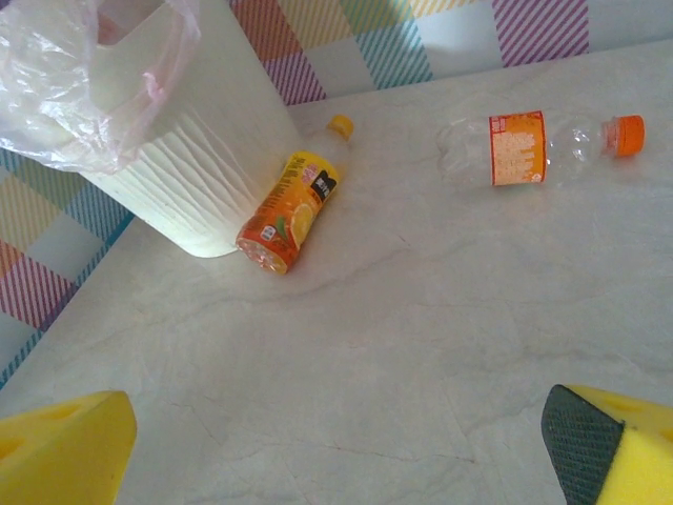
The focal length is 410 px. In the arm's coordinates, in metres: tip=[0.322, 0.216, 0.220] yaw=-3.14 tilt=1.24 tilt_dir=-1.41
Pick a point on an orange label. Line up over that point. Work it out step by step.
Orange label: at (517, 134)
Going straight down, the gripper lands: below the picture
Gap right in the picture: about 0.096 m
Gap up in the picture: about 0.260 m
Picture right, in the arm's axes = (cos(yaw), sin(yaw)) = (cos(-3.14), sin(-3.14)) = (-1.000, -0.002)
Picture up, in the arm's axes = (-sin(yaw), cos(yaw)) = (0.002, -1.000)
Move = gap right * picture right + gap up * picture up = 0.096 * (-1.000, -0.002) + 0.260 * (0.002, -1.000) = (-0.095, -0.260) m
Goal = tip + move = (0.322, 0.216) + (-0.095, -0.260) = (0.227, -0.044) m
Length of the move = sqrt((-0.095)^2 + (-0.260)^2) = 0.277 m
Lined up before the move (within 0.02 m)? 0.277 >= 0.02, so no
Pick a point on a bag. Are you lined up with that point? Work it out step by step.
Bag: at (55, 123)
Going straight down, the gripper lands: below the picture
Gap right in the picture: about -0.237 m
Gap up in the picture: about 0.264 m
Picture right, in the arm's axes = (cos(yaw), sin(yaw)) = (cos(-3.14), sin(-3.14)) = (-1.000, -0.002)
Picture up, in the arm's axes = (-sin(yaw), cos(yaw)) = (0.002, -1.000)
Move = gap right * picture right + gap up * picture up = -0.237 * (-1.000, -0.002) + 0.264 * (0.002, -1.000) = (0.238, -0.264) m
Goal = tip + move = (0.322, 0.216) + (0.238, -0.264) = (0.560, -0.048) m
Length of the move = sqrt(0.238^2 + (-0.264)^2) = 0.355 m
Lined up (within 0.02 m)? 0.355 >= 0.02, so no
